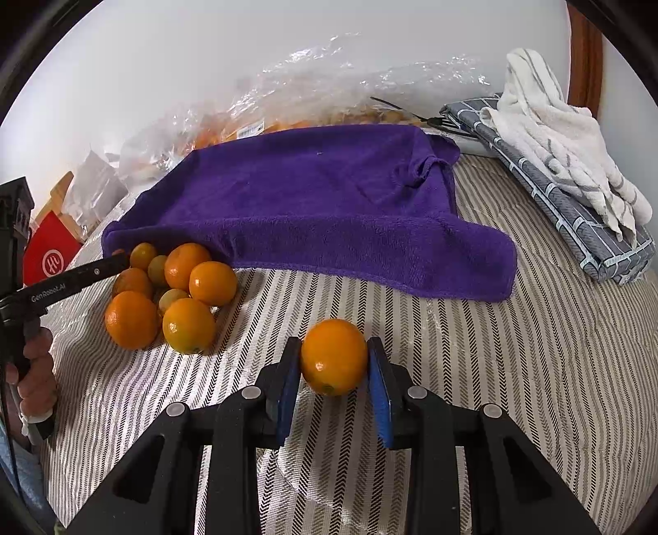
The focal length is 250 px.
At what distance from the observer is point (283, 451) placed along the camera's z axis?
0.317ft

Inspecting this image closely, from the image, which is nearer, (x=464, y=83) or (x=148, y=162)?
(x=464, y=83)

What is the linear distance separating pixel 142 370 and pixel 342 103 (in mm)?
402

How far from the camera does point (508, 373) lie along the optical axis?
104 mm

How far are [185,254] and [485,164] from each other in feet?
1.106

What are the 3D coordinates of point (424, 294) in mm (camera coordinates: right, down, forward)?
(54, 8, 143)

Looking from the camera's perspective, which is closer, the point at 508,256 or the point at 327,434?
the point at 327,434

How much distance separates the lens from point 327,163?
0.866 feet

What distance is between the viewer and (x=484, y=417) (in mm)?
59

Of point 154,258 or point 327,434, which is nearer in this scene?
point 327,434

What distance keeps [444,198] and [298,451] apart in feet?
0.548

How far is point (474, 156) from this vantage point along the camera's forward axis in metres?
0.269

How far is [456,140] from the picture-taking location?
0.857 ft

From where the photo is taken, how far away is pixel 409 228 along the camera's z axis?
13.1 cm

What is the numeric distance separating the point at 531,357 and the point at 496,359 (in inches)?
0.96

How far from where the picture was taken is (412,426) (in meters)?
0.064

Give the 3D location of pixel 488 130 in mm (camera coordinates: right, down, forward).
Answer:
(174, -169, 210)
